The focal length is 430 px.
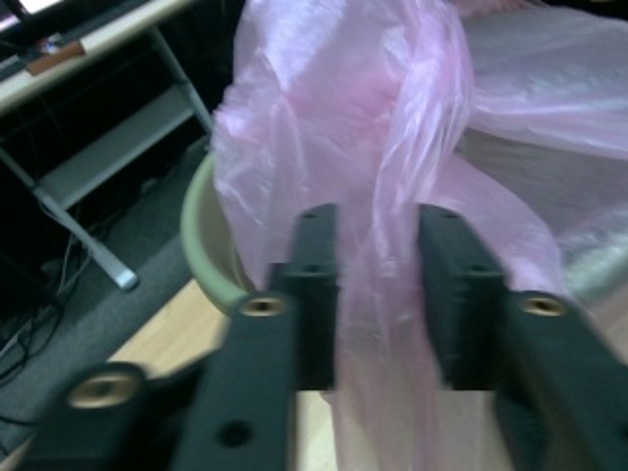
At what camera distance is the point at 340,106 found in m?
0.148

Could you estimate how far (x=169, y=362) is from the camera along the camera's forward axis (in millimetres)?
409

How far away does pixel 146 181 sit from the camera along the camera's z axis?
2160 millimetres

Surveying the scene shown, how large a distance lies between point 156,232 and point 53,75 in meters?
0.761

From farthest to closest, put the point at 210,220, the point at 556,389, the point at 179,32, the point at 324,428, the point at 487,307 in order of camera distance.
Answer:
the point at 179,32 → the point at 324,428 → the point at 210,220 → the point at 487,307 → the point at 556,389

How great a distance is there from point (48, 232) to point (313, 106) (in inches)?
78.41

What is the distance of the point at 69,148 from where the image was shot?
1.823 meters

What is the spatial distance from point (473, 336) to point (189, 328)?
1.290 ft

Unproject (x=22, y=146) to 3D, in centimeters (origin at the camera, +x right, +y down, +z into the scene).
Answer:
(-111.8, -34.4, 169.5)

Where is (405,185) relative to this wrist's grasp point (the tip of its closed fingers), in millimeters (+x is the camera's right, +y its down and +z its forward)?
(7, -20, 4)

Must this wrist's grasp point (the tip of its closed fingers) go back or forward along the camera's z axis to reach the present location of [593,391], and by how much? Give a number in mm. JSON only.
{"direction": "back", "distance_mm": 59}

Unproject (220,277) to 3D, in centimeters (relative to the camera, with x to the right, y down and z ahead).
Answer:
(-3.5, 1.6, 16.2)

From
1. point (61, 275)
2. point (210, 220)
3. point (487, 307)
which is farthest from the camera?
point (61, 275)

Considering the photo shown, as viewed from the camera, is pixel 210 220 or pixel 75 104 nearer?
pixel 210 220

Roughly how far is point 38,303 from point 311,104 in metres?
1.692

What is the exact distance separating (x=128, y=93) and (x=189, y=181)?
457 millimetres

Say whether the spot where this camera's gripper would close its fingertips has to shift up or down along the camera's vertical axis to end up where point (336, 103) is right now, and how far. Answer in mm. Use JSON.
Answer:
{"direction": "up", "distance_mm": 53}

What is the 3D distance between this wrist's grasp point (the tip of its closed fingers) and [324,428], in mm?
237

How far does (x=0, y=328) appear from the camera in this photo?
1.731 metres

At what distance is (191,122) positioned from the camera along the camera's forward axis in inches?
86.46

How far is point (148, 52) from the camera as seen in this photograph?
187.4cm

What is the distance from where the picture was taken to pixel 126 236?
1.917m

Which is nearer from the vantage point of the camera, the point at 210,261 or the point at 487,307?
the point at 487,307

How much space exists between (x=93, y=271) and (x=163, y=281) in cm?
41.9

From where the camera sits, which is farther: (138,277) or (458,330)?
(138,277)

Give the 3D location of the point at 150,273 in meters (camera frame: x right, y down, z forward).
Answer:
(-0.623, 0.146, 1.662)

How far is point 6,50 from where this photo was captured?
4.913ft
